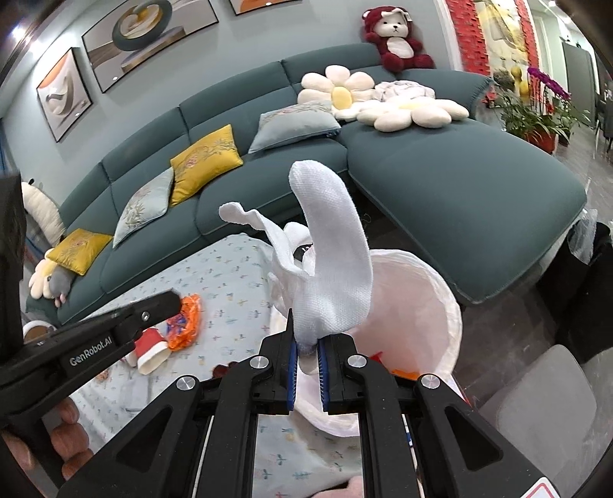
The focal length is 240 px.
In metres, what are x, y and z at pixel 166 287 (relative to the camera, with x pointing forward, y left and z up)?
(0.522, 0.359, -0.075)

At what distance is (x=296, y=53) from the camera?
1.17 meters

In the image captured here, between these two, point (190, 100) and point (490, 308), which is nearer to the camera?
point (490, 308)

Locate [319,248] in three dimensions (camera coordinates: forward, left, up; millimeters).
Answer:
(93, -5, 4)

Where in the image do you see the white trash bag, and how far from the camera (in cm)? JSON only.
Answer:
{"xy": [428, 305], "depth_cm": 31.7}

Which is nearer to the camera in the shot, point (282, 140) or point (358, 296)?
point (358, 296)

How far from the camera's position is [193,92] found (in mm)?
1158

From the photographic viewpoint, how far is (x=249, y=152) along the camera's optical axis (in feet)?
3.32

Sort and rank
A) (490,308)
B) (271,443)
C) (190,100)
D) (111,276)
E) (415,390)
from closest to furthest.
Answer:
(415,390)
(271,443)
(490,308)
(111,276)
(190,100)

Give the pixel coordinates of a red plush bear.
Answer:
[396,42]

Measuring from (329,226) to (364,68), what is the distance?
170.7 cm

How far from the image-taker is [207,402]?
62 mm

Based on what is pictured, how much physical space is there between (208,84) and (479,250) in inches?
66.64

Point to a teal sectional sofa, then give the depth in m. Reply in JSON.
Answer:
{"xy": [459, 183], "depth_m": 0.499}

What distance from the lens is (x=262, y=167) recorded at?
0.95 metres

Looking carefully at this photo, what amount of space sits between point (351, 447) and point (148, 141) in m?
1.77

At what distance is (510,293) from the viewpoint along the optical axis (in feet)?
2.11

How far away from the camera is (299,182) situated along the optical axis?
0.08 meters

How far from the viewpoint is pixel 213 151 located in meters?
1.03

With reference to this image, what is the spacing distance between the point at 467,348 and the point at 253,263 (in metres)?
0.69
